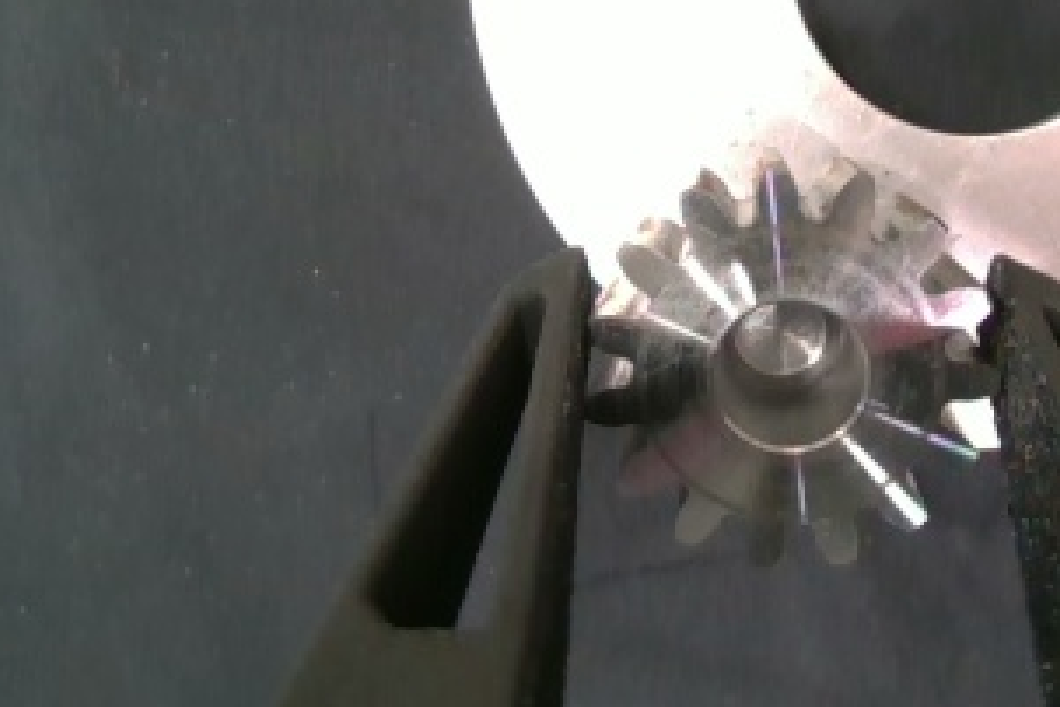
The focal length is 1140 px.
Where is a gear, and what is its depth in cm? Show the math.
Location: (795, 379)
Opposite edges: (794, 180), (794, 526)
Span in the image = 526 - 180 = 346 px
Real span ≈ 3.5 cm
Distance = focal length · real span / span in the image = 1140 · 3.5 / 346 = 11.5 cm
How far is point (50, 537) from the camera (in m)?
0.181
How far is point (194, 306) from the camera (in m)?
0.172
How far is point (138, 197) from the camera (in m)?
0.170
